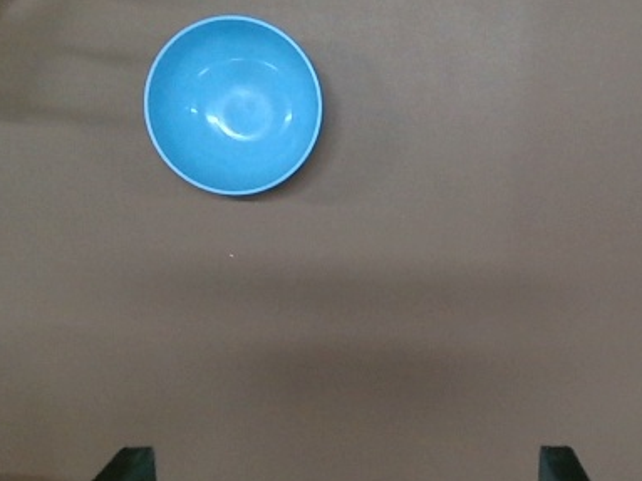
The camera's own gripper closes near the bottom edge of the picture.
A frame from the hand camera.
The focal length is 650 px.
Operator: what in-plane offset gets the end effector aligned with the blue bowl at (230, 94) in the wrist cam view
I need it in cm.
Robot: 12.1cm left, 12.8cm up
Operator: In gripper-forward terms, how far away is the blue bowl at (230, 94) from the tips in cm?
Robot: 37.5cm
